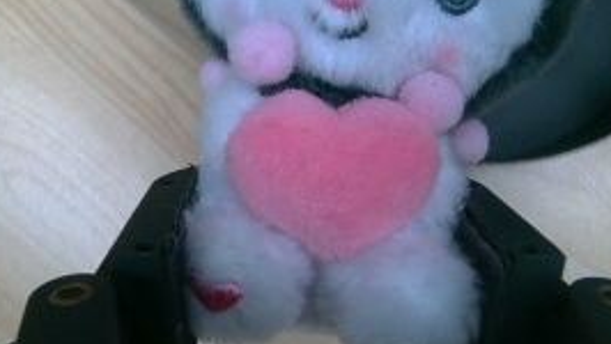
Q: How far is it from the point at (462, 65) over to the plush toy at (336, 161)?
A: About 21 mm.
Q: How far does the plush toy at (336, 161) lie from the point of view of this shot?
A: About 63 mm.
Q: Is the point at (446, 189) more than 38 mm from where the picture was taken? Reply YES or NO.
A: YES.
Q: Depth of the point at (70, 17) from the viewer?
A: About 178 mm.
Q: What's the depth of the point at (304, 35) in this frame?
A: About 66 mm.
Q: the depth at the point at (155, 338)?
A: About 72 mm.
